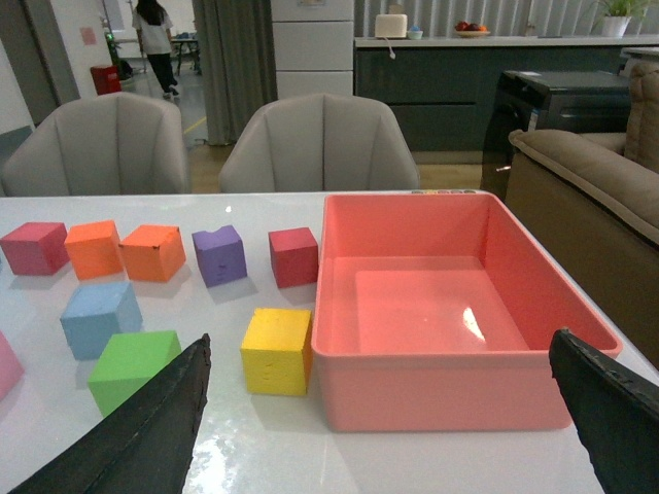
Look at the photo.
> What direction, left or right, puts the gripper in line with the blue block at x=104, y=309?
Left, judging by the image.
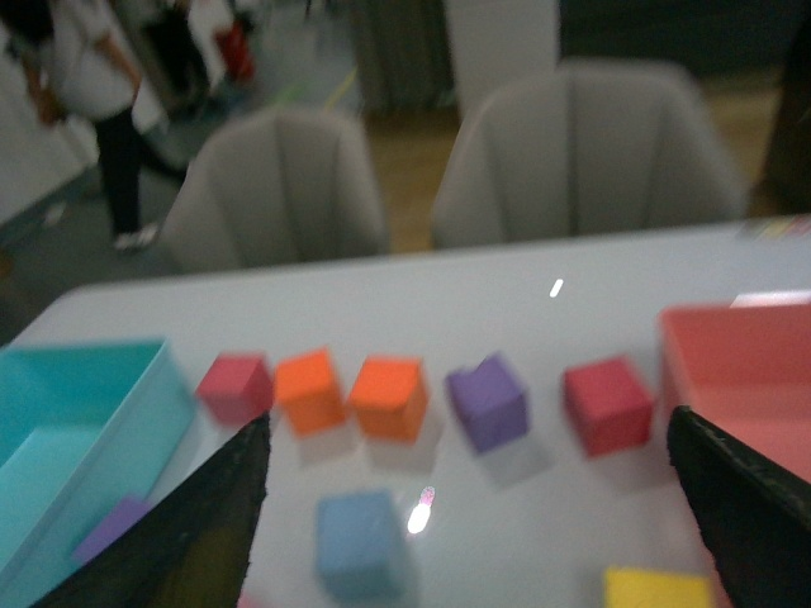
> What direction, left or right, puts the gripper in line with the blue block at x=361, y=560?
Left, judging by the image.
